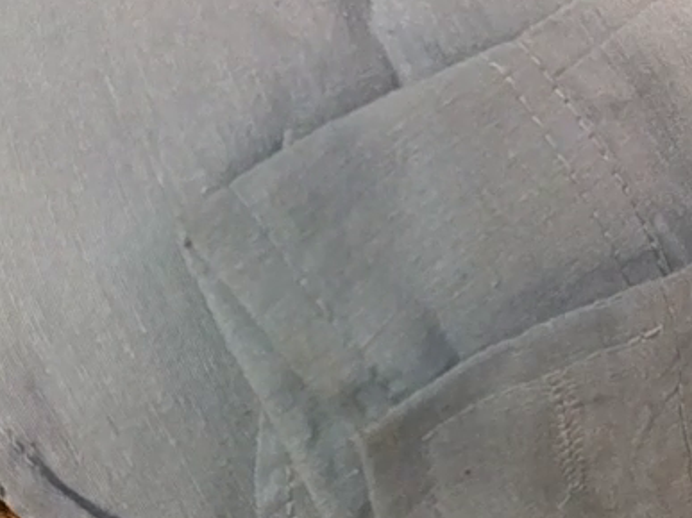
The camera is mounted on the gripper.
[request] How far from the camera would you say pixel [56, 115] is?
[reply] It's about 81 millimetres away.
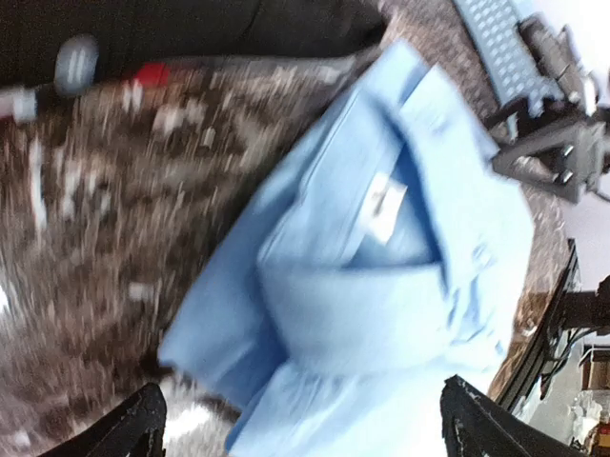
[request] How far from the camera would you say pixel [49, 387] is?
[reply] It's about 100 millimetres away.
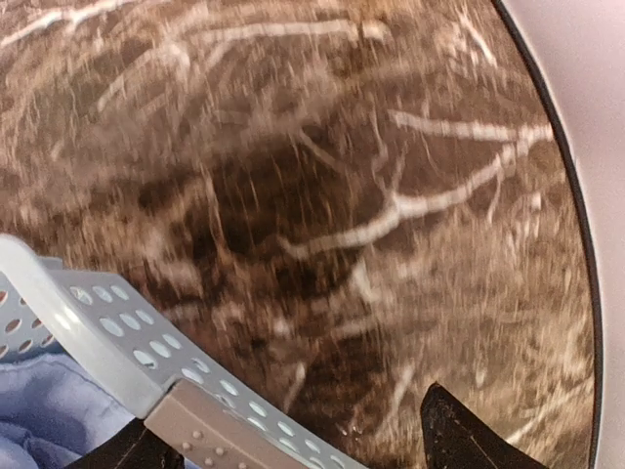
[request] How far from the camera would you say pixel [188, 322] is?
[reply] It's about 145 millimetres away.
